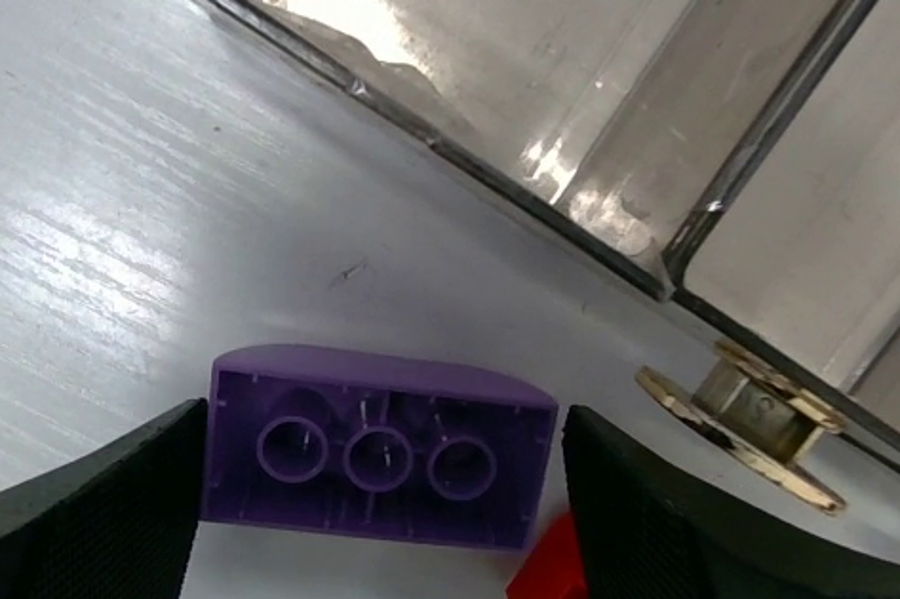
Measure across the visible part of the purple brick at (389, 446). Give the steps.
Physical size: about 5.9 cm
Opposite edges: (209, 428), (547, 463)
Size in pixels = sqrt((547 - 209)^2 + (463 - 428)^2) = 340 px
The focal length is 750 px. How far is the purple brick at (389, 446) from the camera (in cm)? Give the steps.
Distance = focal length * physical size / size in pixels = 750 * 5.9 / 340 = 13.0 cm
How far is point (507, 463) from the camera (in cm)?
13.2
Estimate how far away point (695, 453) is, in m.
0.17
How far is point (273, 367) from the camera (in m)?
0.12
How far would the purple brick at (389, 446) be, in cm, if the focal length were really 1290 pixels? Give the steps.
Distance = focal length * physical size / size in pixels = 1290 * 5.9 / 340 = 22.4 cm
